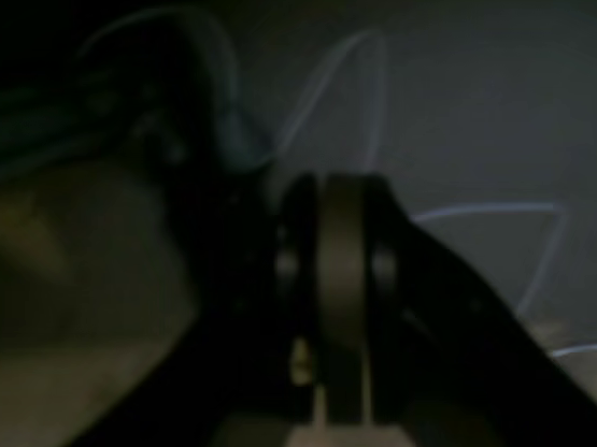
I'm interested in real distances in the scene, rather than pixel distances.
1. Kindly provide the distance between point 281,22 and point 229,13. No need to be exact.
That's roughly 5 cm.
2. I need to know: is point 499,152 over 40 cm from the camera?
yes
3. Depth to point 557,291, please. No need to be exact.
It's roughly 62 cm from the lens.
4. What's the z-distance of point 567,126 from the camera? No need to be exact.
Roughly 57 cm from the viewpoint.
